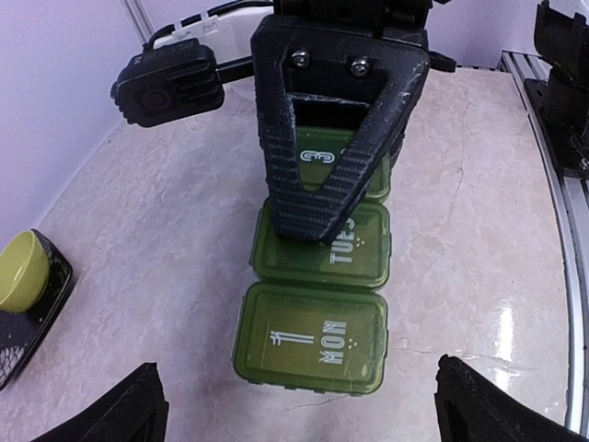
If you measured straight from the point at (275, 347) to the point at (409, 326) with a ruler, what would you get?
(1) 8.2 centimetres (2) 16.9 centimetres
2
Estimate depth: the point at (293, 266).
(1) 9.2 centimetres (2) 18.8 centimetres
1
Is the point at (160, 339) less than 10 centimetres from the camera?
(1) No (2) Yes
1
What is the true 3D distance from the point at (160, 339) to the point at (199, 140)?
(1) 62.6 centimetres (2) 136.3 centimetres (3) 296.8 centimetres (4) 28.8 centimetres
4
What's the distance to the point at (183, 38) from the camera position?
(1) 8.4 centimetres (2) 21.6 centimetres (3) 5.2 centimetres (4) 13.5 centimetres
4
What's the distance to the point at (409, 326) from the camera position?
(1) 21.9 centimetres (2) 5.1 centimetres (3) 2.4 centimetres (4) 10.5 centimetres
1
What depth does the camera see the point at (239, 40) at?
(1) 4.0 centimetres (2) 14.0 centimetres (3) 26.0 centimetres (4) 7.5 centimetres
2
